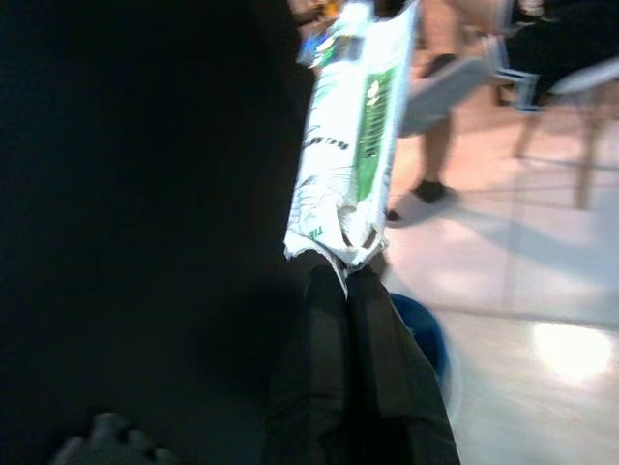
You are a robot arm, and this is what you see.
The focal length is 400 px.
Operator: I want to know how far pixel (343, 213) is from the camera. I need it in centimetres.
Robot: 10.7
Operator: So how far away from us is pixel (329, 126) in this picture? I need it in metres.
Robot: 0.137
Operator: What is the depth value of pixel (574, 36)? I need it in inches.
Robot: 36.0
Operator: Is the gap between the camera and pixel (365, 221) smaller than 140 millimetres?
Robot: yes
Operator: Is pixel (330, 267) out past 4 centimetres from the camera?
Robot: yes
